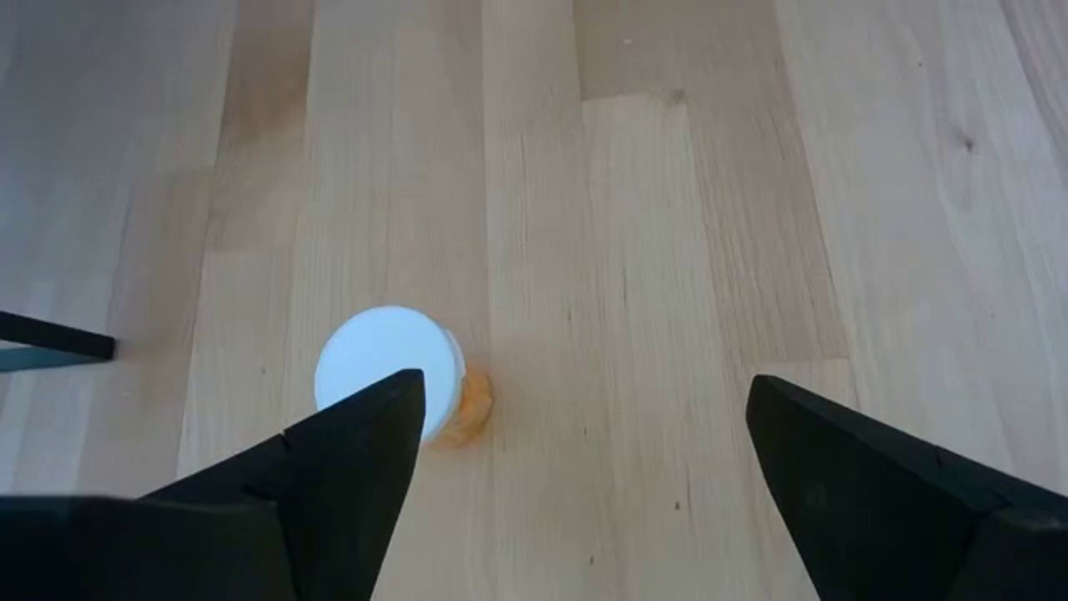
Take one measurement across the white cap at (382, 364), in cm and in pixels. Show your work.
Actual span ≈ 4.6 cm
Edges: (324, 347), (460, 388)
Span in the image = √((460 − 324)² + (388 − 347)²) = 142 px
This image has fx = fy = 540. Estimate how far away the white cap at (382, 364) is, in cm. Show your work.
Depth = focal length × actual span / span in the image = 540 × 4.6 / 142 = 17.5 cm
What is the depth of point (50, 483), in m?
0.242
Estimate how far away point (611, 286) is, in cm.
23.0
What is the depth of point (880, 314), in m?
0.210
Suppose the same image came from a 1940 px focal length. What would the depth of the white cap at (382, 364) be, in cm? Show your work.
Depth = focal length × actual span / span in the image = 1940 × 4.6 / 142 = 62.8 cm
